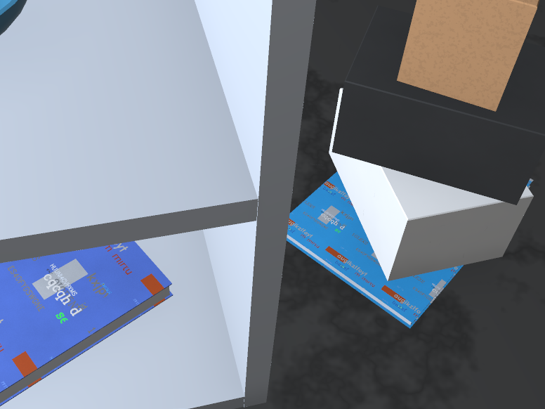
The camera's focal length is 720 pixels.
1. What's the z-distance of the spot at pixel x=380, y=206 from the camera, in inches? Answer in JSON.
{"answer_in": 23.0}
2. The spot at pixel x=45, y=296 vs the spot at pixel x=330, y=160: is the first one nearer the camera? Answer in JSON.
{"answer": true}
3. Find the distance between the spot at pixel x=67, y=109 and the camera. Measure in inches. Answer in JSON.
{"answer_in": 15.0}
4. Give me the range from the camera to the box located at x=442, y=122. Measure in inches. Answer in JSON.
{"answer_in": 20.3}
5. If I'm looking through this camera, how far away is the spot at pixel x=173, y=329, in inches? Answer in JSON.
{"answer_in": 21.6}
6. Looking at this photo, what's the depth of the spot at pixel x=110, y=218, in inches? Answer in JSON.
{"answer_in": 13.2}
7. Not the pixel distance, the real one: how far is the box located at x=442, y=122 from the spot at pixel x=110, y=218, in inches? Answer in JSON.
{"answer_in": 10.9}
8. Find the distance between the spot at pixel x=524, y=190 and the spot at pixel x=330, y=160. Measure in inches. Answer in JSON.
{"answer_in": 7.8}
